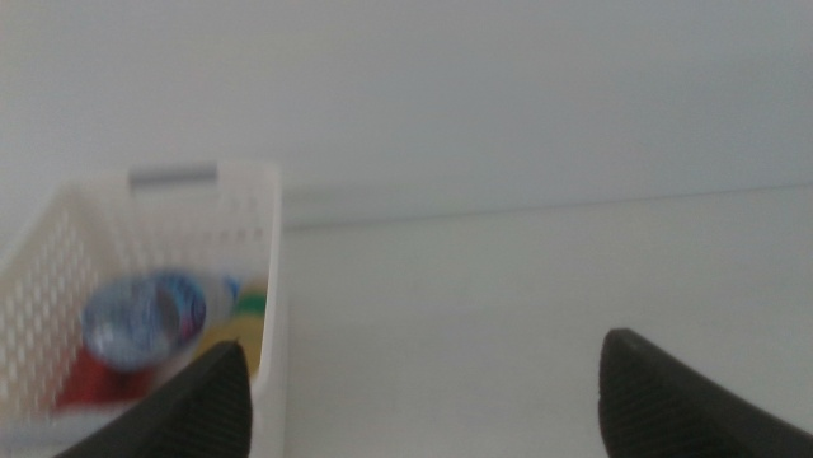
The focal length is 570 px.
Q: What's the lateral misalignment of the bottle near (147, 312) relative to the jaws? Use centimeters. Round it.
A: 20 cm left.
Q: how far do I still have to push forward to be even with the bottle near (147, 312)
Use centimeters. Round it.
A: Around 28 cm.
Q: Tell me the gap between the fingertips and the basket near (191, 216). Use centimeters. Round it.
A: Around 44 cm.
